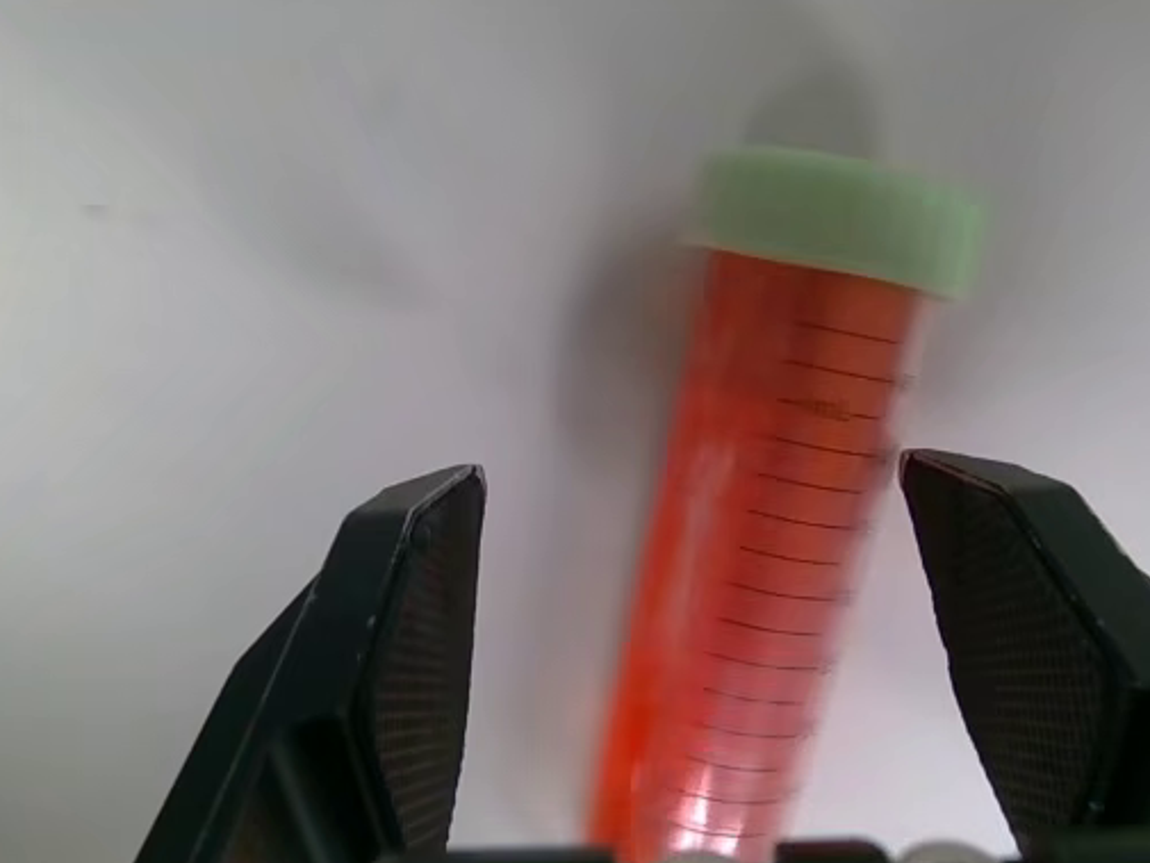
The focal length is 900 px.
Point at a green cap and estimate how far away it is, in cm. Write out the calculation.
Position in the image: (845, 215)
Edge pixels: (828, 270), (852, 157)
Size in pixels = √((852 - 828)² + (270 - 157)²) = 116 px
Real size ≈ 1.2 cm
Depth = focal length · real size / size in pixels = 900 · 1.2 / 116 = 9.3 cm
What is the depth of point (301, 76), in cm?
12.3
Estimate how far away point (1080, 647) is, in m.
0.07
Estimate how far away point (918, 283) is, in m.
0.10
